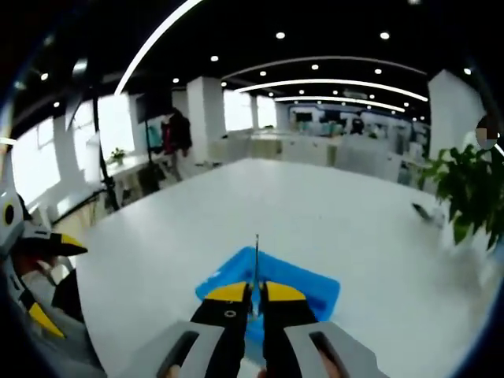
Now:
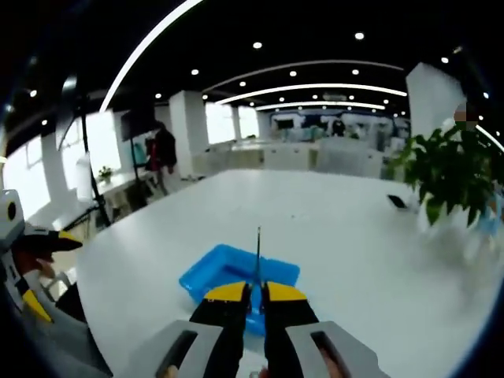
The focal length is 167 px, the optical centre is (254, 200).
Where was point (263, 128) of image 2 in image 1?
[281, 119]
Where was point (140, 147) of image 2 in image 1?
[155, 130]
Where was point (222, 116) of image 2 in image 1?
[240, 104]
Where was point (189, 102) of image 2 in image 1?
[207, 89]
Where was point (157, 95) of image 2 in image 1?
[175, 80]
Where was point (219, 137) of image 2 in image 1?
[236, 125]
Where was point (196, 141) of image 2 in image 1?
[213, 127]
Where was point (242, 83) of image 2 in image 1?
[263, 73]
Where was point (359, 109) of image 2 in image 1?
[379, 109]
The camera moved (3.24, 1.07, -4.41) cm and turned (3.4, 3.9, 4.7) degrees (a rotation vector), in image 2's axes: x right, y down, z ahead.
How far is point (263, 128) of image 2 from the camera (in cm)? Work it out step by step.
Match in image 1: (281, 119)
Lens distortion: too large to triangulate
Depth by eye ≈ 506.3 cm
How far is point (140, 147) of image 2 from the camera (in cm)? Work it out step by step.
Match in image 1: (155, 130)
Lens distortion: too large to triangulate
Depth by eye ≈ 138.6 cm
